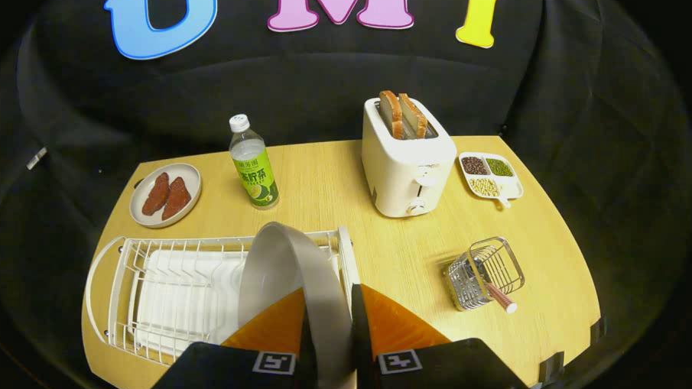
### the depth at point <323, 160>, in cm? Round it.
58 centimeters

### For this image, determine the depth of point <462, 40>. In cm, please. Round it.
52 centimeters

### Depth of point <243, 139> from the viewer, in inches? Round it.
14 inches

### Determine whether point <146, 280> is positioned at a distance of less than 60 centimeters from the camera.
yes

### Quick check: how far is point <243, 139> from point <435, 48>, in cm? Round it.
57 centimeters

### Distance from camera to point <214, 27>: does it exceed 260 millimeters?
yes

